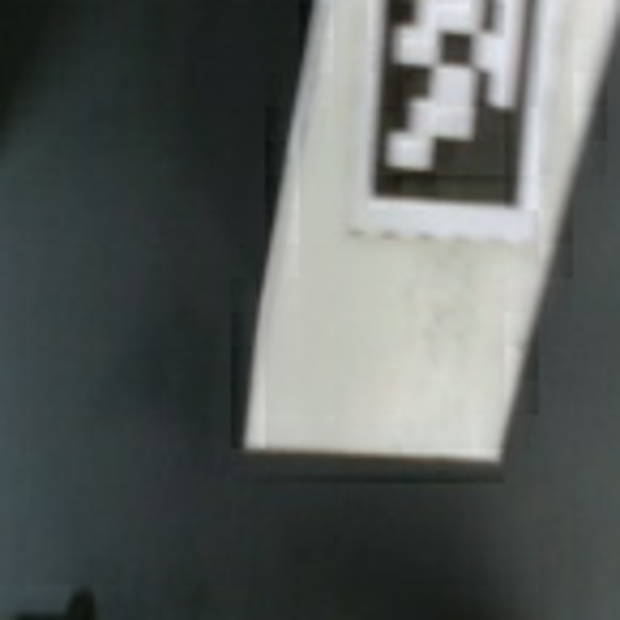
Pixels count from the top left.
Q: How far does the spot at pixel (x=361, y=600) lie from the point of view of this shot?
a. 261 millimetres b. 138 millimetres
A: b
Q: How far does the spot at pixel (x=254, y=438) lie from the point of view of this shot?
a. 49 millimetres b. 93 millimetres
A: b
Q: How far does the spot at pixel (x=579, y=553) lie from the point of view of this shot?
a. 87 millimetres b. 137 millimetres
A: b
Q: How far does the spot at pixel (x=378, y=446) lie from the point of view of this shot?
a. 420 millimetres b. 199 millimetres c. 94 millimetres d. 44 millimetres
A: c
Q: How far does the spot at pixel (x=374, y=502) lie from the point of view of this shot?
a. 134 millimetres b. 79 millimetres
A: a
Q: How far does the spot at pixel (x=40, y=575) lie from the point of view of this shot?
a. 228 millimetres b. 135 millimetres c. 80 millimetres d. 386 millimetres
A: b
